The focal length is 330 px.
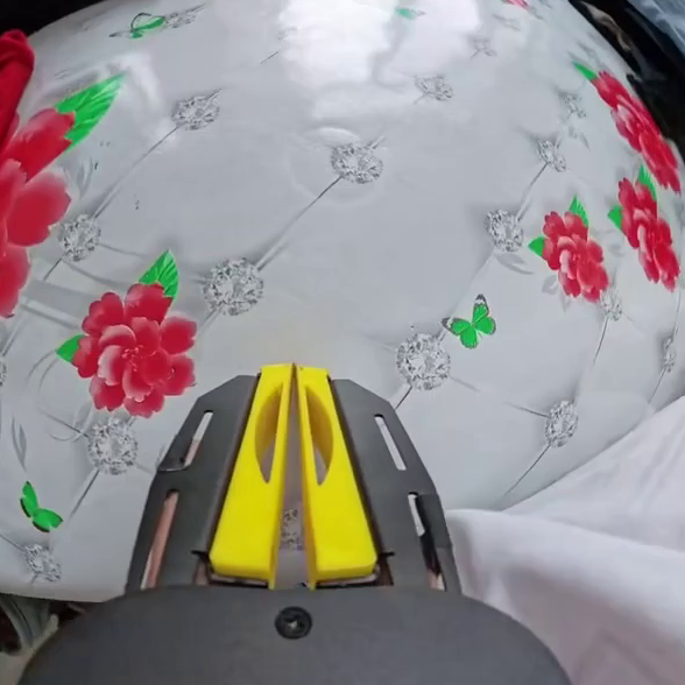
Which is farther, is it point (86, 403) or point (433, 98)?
point (433, 98)

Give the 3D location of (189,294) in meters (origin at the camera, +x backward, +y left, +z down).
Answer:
(-0.188, 0.094, -0.031)

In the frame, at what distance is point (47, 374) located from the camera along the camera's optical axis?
0.540 feet

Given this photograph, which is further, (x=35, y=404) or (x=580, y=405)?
(x=580, y=405)

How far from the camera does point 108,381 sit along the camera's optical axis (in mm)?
173

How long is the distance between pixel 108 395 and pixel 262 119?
8.76 inches

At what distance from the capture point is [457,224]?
0.220 metres

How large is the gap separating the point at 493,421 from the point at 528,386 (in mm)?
38

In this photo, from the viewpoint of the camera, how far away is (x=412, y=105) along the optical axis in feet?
0.748

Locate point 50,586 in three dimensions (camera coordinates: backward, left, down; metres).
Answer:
(-0.139, 0.220, 0.186)

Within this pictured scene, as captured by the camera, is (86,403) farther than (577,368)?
No

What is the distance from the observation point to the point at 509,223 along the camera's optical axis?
228 mm

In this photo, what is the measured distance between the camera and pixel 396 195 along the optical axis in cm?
21.6

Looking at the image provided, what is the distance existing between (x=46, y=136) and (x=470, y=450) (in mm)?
419

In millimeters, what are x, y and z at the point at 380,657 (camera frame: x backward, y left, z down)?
(-38, -8, 50)

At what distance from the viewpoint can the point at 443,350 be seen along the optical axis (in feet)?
0.677

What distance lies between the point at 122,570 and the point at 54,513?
0.065m

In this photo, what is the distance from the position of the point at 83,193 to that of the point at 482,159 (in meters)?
0.307

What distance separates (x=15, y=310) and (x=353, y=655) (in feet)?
0.929

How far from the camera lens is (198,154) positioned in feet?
0.651

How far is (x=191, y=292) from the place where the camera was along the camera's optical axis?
18.9 centimetres
